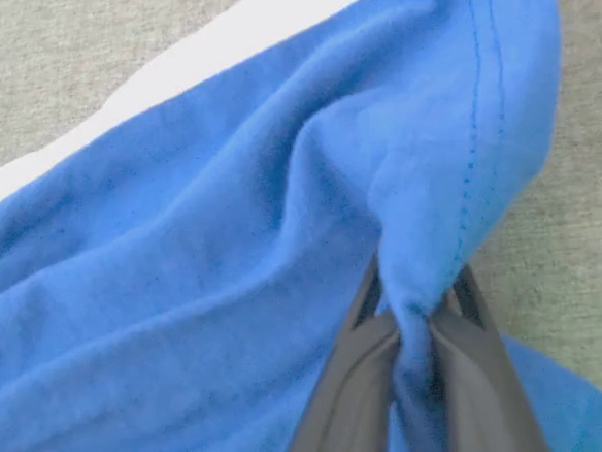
Prompt: Which is the more distant of the garment at x=124, y=310 and pixel x=586, y=135?
Response: The garment at x=124, y=310

Prompt: which is nearer, pixel x=199, y=406 or pixel x=590, y=370
Response: Pixel x=590, y=370

Prompt: What distance separates pixel x=586, y=135 from pixel x=215, y=175, in millimeters?
Response: 94 millimetres

Prompt: Could you estimate how far pixel x=186, y=165 is from the camera, in millimeters?
Response: 154 millimetres

Prompt: What distance is pixel x=215, y=175 from the camera at, in millimeters?
Response: 139 millimetres

Prompt: How far is pixel x=538, y=343 from me, looking through this camera, in millimeters?
Response: 105 millimetres

